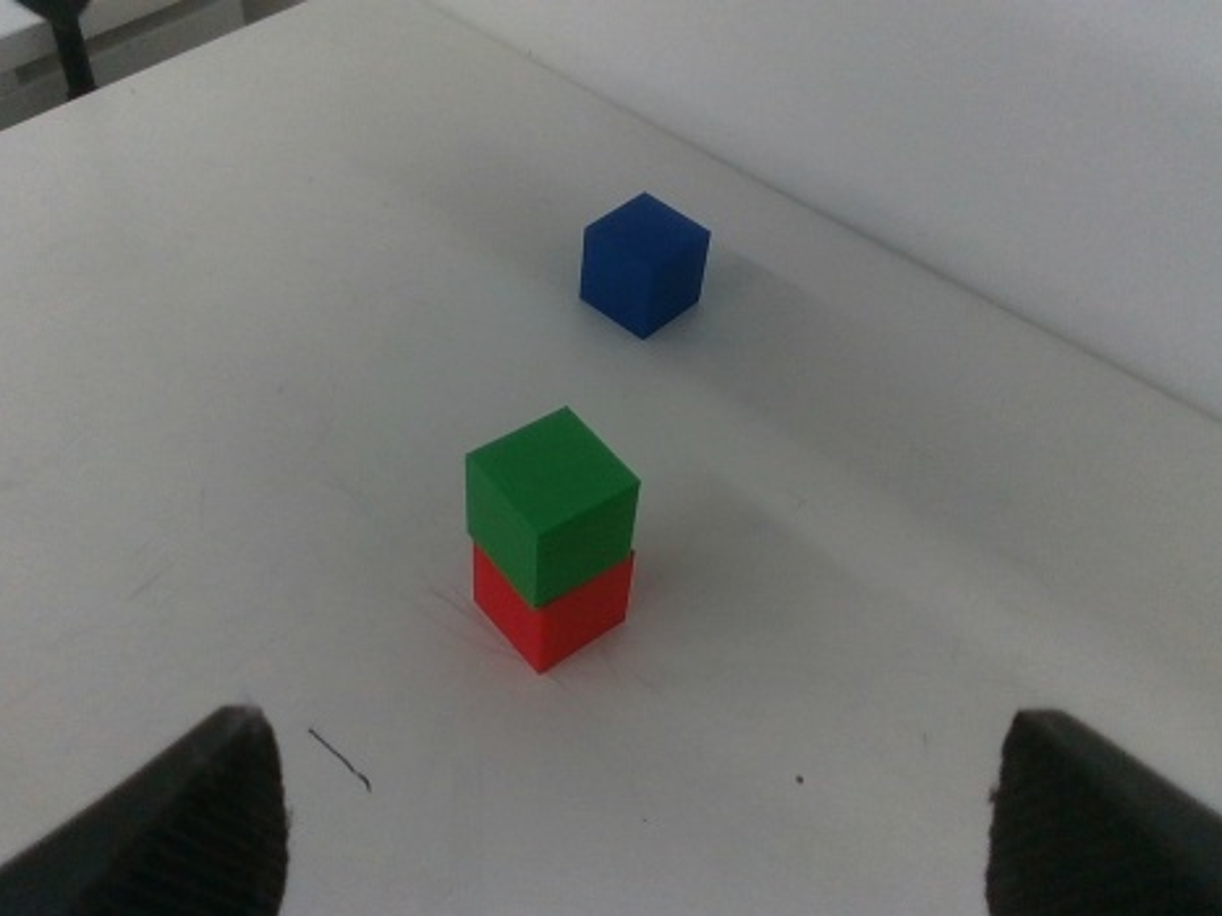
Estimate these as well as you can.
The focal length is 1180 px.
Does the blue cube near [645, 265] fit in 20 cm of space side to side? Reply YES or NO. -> YES
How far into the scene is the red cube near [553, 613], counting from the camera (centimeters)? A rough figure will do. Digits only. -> 49
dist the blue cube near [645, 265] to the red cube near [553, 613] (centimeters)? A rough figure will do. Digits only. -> 23
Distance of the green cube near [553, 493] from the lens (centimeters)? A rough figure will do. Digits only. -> 45
